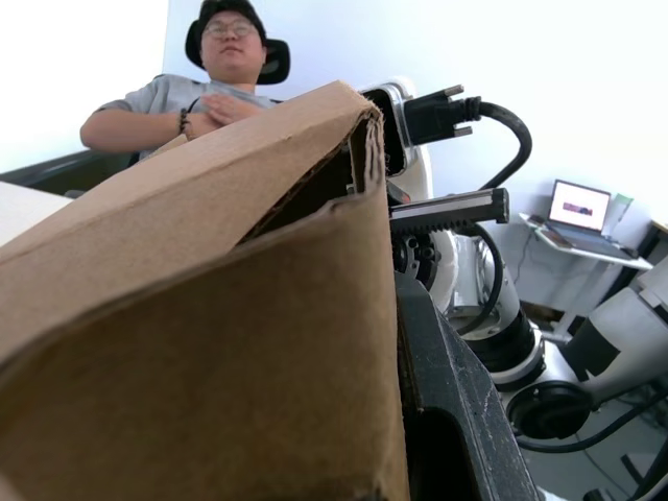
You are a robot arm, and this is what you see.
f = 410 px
| the seated person at (205,90) to pixel (642,313) dist | 99.7 cm |
| range offset pixel (611,323) behind pixel (479,396) | 25.4 cm |
| est. distance pixel (80,309) to pixel (385,218) | 4.5 cm |
| viewer distance to the seated person at (205,90) | 100.7 cm |
| pixel (80,309) depth from viewpoint | 5.6 cm |
| pixel (197,460) vs pixel (642,313) farther | Pixel (642,313) |
| pixel (275,421) z distance from camera | 5.1 cm |
| pixel (385,218) z distance from camera | 6.2 cm |
